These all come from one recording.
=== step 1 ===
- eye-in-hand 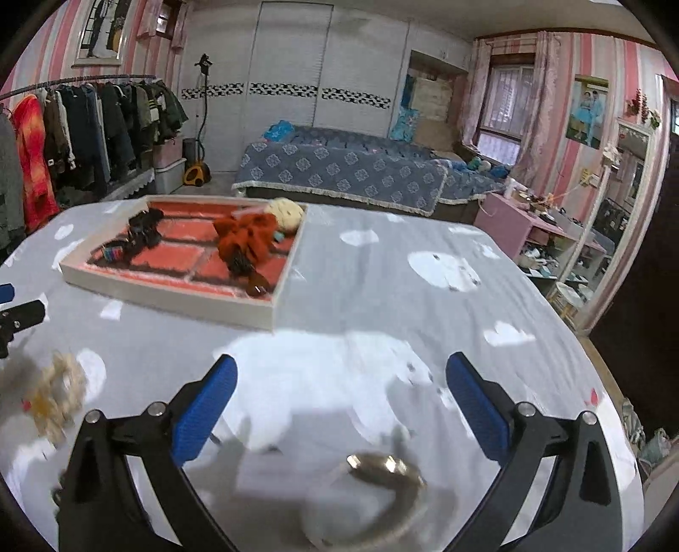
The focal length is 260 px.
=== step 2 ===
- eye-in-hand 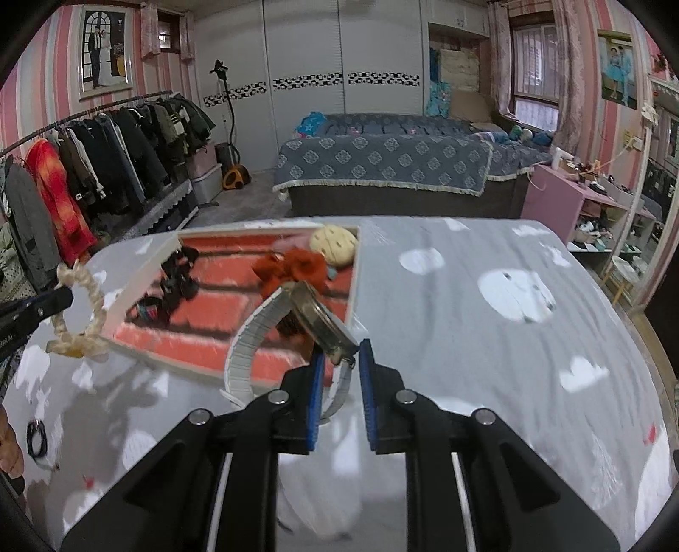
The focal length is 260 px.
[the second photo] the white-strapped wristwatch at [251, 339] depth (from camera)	0.13 meters
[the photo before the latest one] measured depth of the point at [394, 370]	0.21 meters
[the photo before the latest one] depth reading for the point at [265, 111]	2.81 meters
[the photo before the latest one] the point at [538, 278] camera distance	1.61 meters
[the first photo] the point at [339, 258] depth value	0.35 meters
